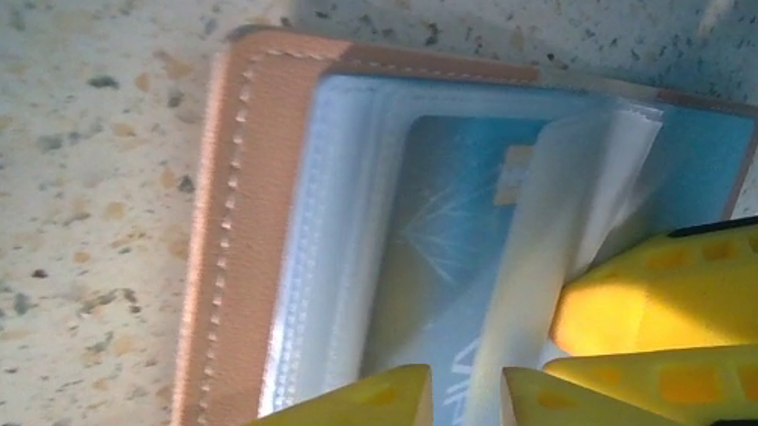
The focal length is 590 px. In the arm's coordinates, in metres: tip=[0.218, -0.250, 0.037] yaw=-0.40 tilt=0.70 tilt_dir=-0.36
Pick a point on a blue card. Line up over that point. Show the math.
Blue card: pixel (428, 250)
Where the gripper would land: (398, 336)
Gap right in the picture ≈ 0.007 m
Gap up in the picture ≈ 0.015 m
Picture right, in the arm's axes = (cos(yaw), sin(yaw)) = (cos(-0.40), sin(-0.40)) = (0.921, -0.389)
Picture up, in the arm's axes = (-sin(yaw), cos(yaw)) = (0.389, 0.921)
Move = gap right × picture right + gap up × picture up = 0.007 × (0.921, -0.389) + 0.015 × (0.389, 0.921) = (0.012, 0.011) m
New position = tip + move = (0.218, -0.250) + (0.012, 0.011) = (0.230, -0.239) m
Length of the move = √(0.012² + 0.011²) = 0.016 m
Lined up before the move (within 0.02 m)? 0.016 < 0.02, so yes
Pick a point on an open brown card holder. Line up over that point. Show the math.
Open brown card holder: pixel (234, 213)
Where the gripper would land: (398, 336)
Gap right in the picture ≈ -0.023 m
Gap up in the picture ≈ 0.031 m
Picture right, in the arm's axes = (cos(yaw), sin(yaw)) = (cos(-0.40), sin(-0.40)) = (0.921, -0.389)
Picture up, in the arm's axes = (-sin(yaw), cos(yaw)) = (0.389, 0.921)
Move = gap right × picture right + gap up × picture up = -0.023 × (0.921, -0.389) + 0.031 × (0.389, 0.921) = (-0.009, 0.037) m
New position = tip + move = (0.218, -0.250) + (-0.009, 0.037) = (0.209, -0.213) m
Length of the move = √((-0.009)² + 0.037²) = 0.038 m
Lined up before the move (within 0.02 m)? 0.038 ≥ 0.02, so no
